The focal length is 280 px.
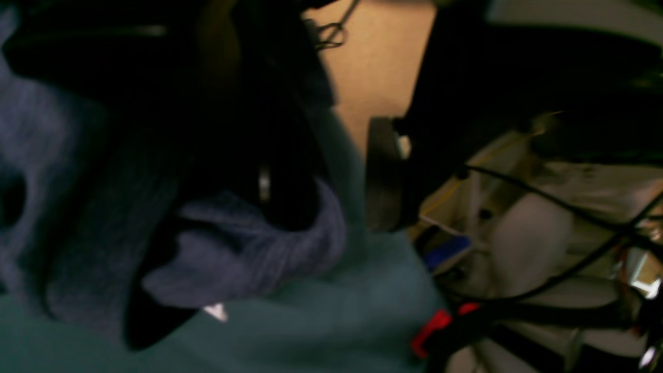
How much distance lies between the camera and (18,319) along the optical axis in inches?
5.03

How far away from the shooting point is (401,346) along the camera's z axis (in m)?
0.286

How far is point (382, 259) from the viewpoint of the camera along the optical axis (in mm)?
252

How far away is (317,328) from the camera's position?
0.236 meters

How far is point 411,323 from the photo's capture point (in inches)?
11.11

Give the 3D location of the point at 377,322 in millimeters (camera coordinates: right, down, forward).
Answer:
(45, 130, 267)

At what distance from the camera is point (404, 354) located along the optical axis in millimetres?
290

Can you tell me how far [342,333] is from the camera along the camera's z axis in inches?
9.94

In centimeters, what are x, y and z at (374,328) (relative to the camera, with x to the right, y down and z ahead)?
(4.2, 13.6, 26.7)

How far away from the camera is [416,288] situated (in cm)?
27.7

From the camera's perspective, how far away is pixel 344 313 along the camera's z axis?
247 mm
